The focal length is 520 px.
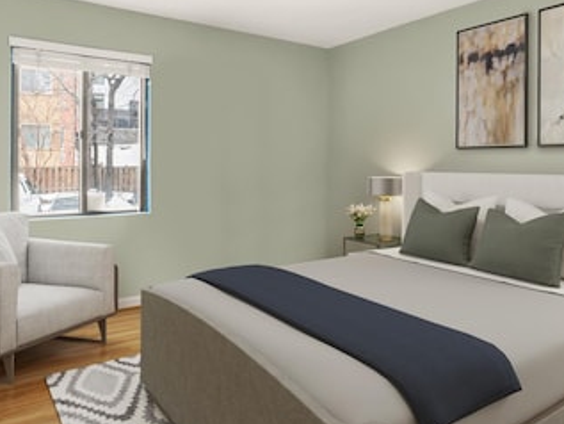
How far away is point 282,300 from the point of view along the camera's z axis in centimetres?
237

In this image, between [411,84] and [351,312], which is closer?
[351,312]

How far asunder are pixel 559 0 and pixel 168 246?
3.74 metres

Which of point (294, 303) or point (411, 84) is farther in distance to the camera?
point (411, 84)

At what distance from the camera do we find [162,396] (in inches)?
109

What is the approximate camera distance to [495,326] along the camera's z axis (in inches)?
77.6

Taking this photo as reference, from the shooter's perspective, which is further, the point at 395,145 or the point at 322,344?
the point at 395,145

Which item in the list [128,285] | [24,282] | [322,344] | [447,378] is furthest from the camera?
[128,285]

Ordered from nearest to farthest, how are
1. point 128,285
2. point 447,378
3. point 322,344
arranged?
point 447,378 < point 322,344 < point 128,285

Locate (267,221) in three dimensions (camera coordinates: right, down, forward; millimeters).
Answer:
(-102, 87, 5339)

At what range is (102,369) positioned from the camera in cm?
347

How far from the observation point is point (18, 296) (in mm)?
3514

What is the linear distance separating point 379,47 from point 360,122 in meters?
0.77

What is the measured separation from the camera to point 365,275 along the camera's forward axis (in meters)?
2.96

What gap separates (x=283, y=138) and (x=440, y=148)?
5.76 feet

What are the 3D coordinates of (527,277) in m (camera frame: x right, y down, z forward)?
(1.31, 0.35, 2.59)

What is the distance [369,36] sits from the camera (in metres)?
4.94

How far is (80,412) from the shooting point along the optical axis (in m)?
2.92

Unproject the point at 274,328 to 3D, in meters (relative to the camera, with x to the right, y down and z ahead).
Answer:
(-0.01, 0.45, 2.09)

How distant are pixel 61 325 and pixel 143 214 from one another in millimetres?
1389

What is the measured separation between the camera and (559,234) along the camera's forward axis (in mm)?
2533

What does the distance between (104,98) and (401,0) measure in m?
2.59

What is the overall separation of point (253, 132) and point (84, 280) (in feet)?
6.78
